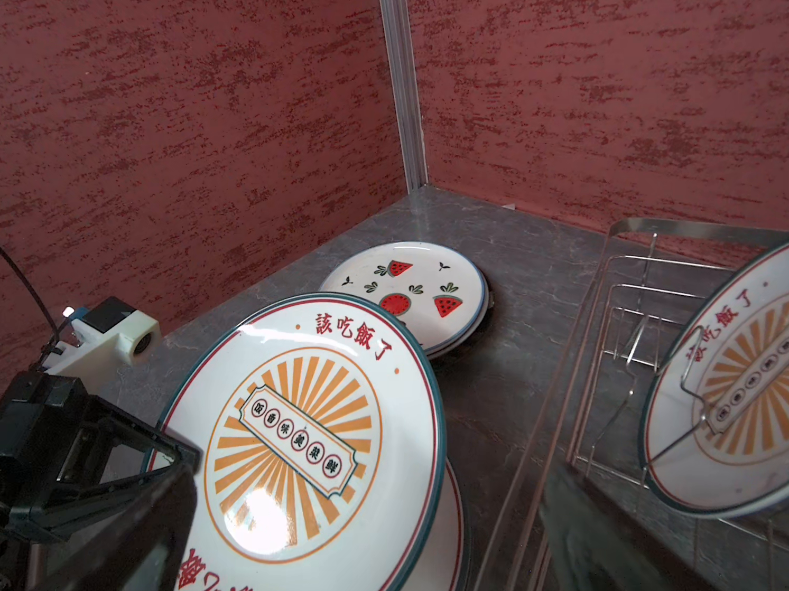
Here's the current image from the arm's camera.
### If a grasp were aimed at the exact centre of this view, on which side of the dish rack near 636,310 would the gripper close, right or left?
left

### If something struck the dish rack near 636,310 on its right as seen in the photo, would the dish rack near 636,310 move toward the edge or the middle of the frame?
the middle

